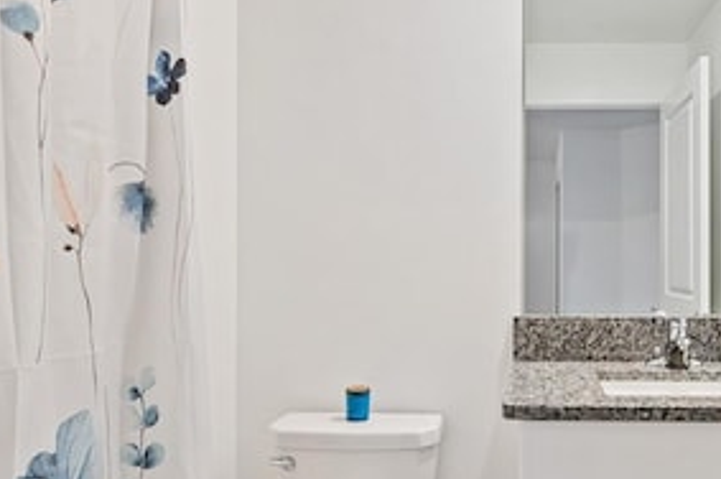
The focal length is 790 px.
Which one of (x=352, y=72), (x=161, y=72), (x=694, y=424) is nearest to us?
(x=694, y=424)

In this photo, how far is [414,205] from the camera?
2197mm

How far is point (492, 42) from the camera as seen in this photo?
2164mm

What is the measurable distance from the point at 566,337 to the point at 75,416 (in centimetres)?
117

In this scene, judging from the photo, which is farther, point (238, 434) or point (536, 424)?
point (238, 434)

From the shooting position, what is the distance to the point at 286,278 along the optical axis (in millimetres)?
2272

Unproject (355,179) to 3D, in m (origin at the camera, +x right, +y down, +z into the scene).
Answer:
(0.00, -0.16, 2.24)

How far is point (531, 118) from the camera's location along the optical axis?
214cm

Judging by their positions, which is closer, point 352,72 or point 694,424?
point 694,424

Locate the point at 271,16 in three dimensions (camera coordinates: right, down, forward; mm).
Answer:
(-227, -612, 2308)

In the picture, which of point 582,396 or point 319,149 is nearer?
point 582,396

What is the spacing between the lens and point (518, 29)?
2147 millimetres

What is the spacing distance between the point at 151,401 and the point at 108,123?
0.59 m

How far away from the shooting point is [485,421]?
2.12m

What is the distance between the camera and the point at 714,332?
1973mm

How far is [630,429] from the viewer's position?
1.45 metres

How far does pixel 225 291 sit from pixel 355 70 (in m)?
0.70

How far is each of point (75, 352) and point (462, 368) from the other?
3.17 ft

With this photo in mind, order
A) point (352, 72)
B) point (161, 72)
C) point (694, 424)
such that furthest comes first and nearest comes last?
point (352, 72) > point (161, 72) > point (694, 424)

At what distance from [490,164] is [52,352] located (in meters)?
1.15

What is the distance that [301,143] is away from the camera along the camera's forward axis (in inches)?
89.8

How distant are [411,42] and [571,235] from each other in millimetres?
691

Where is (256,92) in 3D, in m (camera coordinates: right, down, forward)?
(-0.27, -0.40, 2.32)
